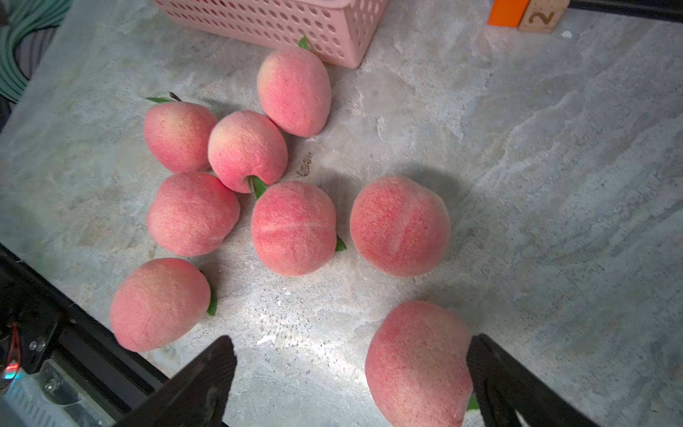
### From this vantage point, how far off is the spot at column 170, row 135? (Unit: mm) Format: JSON
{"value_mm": 239}

### Distance from camera to the spot at column 458, row 114: does it exceed 500 mm? Format: JSON
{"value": false}

### From the spot at column 484, row 48, how far is the spot at column 577, row 379? (Unit: mm) Format: JSON
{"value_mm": 288}

### Does the spot at column 484, row 48 or the spot at column 577, row 379 sit farther from the camera? Format: JSON
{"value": "spot at column 484, row 48"}

### Depth estimate for the spot at column 214, row 164, please. (Unit: mm) Format: JSON
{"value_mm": 228}

### depth from camera for the spot at column 243, row 146
(Unit: mm) Format: JSON
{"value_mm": 216}

### How far does the spot at column 238, row 300 lie from the point of view of this shot? (Unit: mm) Format: JSON
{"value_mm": 256}

### Using depth, how far is the spot at column 243, row 146 from the spot at column 170, row 135? (Unit: mm) Format: JSON
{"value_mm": 88}

